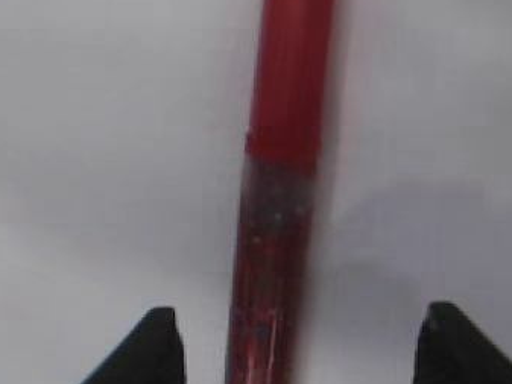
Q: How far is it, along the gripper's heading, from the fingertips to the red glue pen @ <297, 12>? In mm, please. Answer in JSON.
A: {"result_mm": 23}
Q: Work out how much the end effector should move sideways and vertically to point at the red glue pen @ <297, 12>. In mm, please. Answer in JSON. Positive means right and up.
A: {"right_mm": 1, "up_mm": 46}
